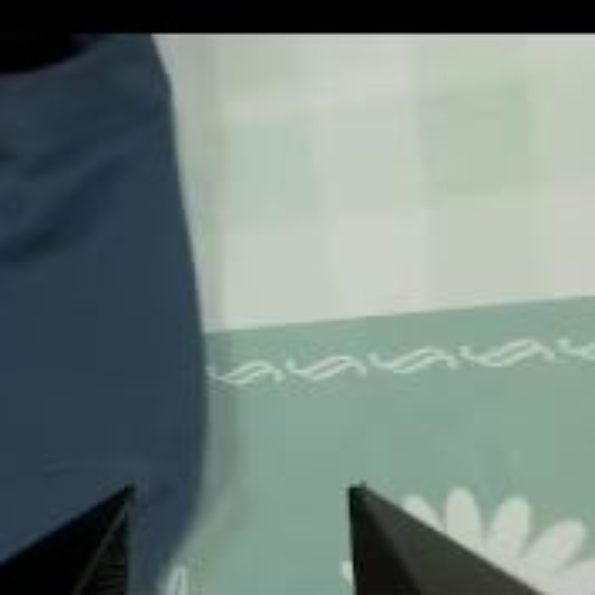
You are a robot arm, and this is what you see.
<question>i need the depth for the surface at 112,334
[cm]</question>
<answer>Around 34.3 cm.</answer>
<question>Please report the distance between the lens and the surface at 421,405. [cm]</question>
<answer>31.8 cm, roughly.</answer>
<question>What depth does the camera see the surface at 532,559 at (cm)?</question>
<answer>Roughly 31.8 cm.</answer>
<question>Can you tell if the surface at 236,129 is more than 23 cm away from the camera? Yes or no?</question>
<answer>Yes.</answer>
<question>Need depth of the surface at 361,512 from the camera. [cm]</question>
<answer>Roughly 18.1 cm.</answer>
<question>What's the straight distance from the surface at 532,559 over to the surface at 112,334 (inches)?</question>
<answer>That's roughly 8.0 in.</answer>
